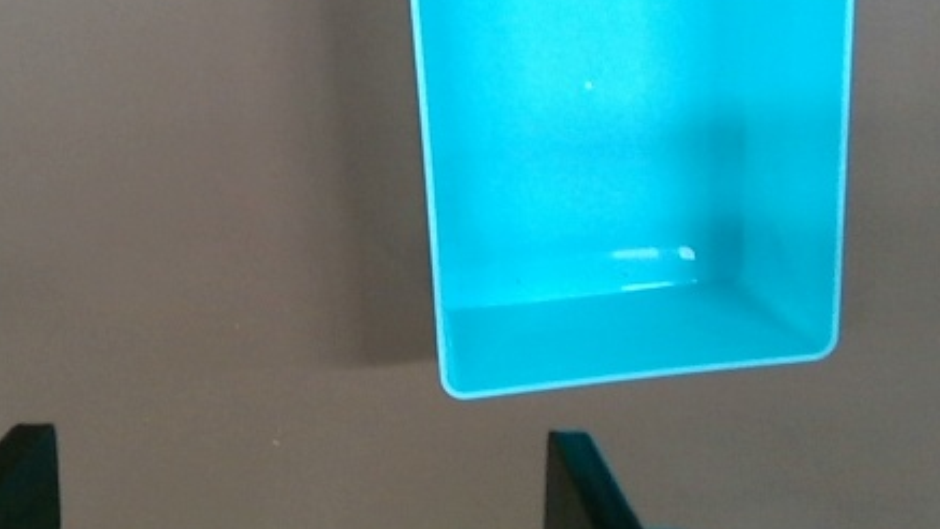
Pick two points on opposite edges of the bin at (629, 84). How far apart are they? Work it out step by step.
Actual span ≈ 25.7 cm
Edges: (421, 116), (849, 82)
Span in the image = √((849 - 421)² + (116 - 82)²) = 429 px
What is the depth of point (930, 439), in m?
0.634
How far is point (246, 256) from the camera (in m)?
0.575
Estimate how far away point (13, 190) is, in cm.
55.7
